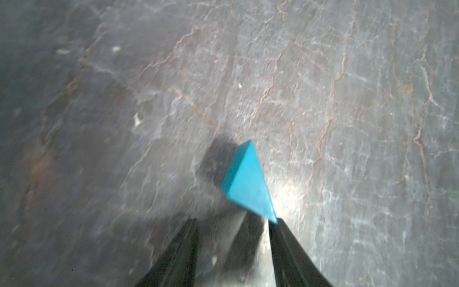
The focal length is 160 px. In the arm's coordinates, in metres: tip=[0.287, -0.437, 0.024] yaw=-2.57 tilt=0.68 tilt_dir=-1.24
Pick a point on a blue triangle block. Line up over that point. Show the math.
Blue triangle block: at (248, 183)
Going straight down, the gripper lands at: (229, 226)
Gap right in the picture ≈ 0.006 m
Gap up in the picture ≈ 0.026 m
Picture right, in the arm's axes = (cos(yaw), sin(yaw)) = (cos(-2.57), sin(-2.57)) = (-0.841, -0.541)
Picture up, in the arm's axes = (-sin(yaw), cos(yaw)) = (0.541, -0.841)
Move = gap right × picture right + gap up × picture up = 0.006 × (-0.841, -0.541) + 0.026 × (0.541, -0.841) = (0.009, -0.025) m
Goal = tip + move = (0.287, -0.437) + (0.009, -0.025) = (0.296, -0.462) m
Distance to move = √(0.009² + (-0.025)²) = 0.027 m
Lined up before the move (within 0.02 m)? 0.027 ≥ 0.02, so no
